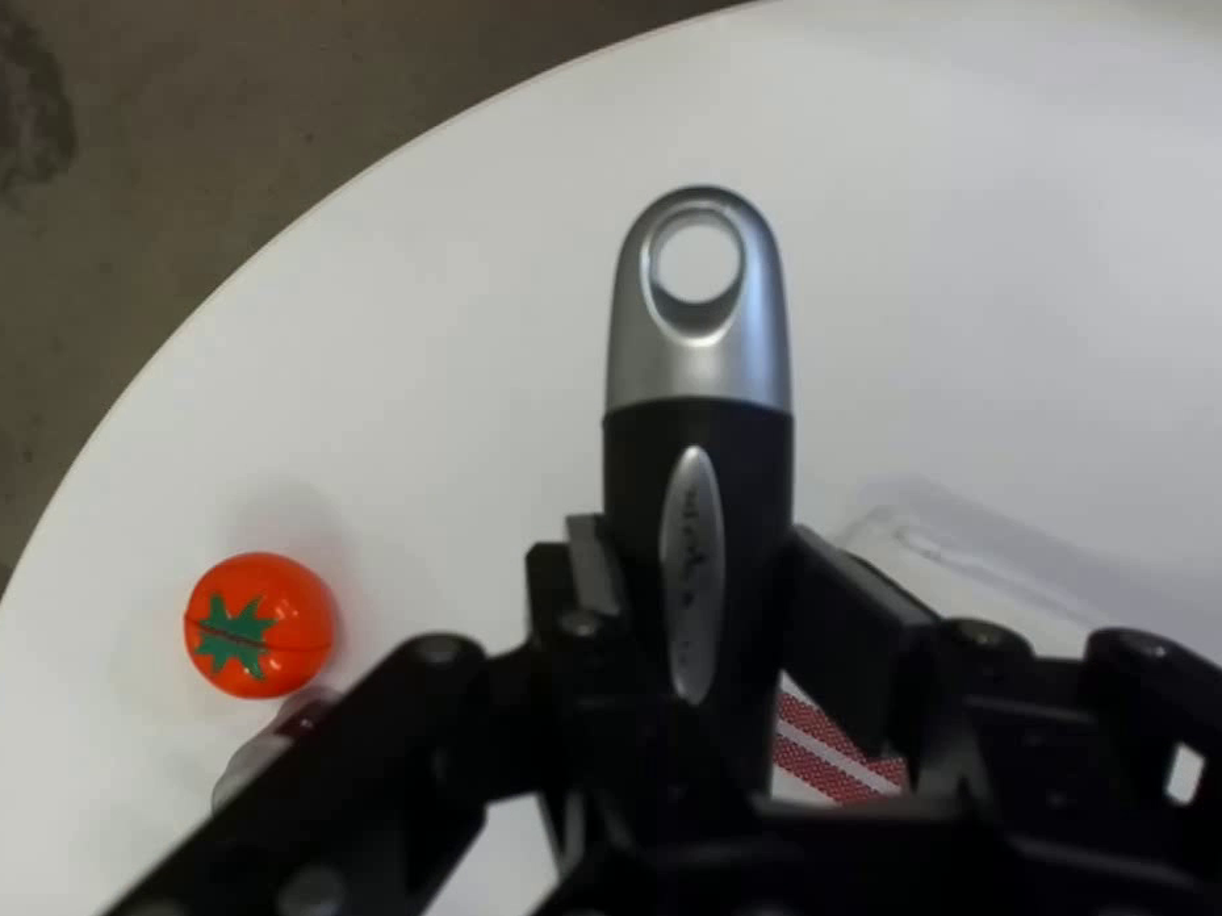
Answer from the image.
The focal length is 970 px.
Query: To approach the handle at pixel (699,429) from the side away from the toy tomato at pixel (262,609), do I come in from the left or right, in the camera view?
Result: Right
Query: Which side of the handle, right or left as the camera sees it, would you poke so that it slides closer to the toy tomato at pixel (262,609)?
Result: Right
Query: If the camera were focused on the handle, would switching to the toy tomato at pixel (262,609) mean focusing nearer?
Result: No
Query: To make the toy tomato at pixel (262,609) as far from the camera as the handle, which way would the toy tomato at pixel (262,609) need to move, away from the camera or toward the camera?
Result: Toward the camera
Query: Turn the image upside down: which of the handle or the toy tomato at pixel (262,609) would now appear higher?
Result: The toy tomato
